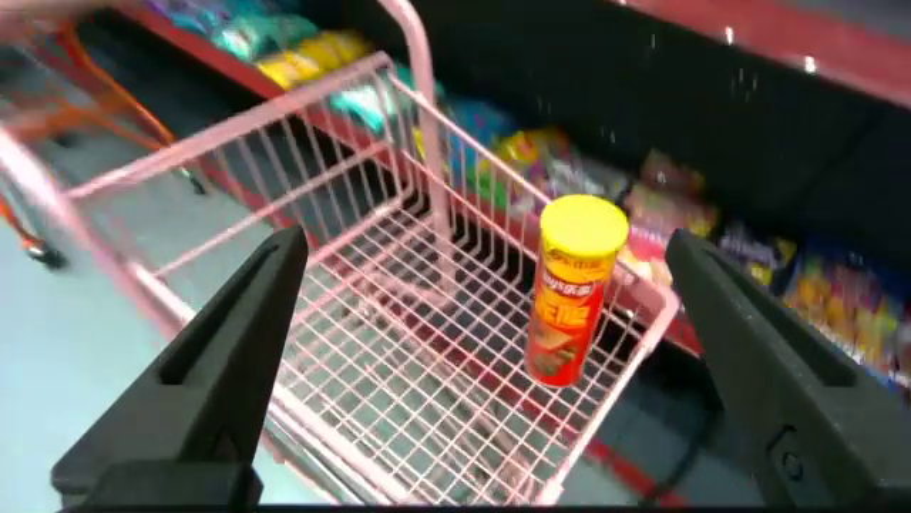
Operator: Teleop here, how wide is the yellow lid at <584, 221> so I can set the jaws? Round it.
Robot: 7 centimetres
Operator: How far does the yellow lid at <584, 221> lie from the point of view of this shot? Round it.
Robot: 37 centimetres
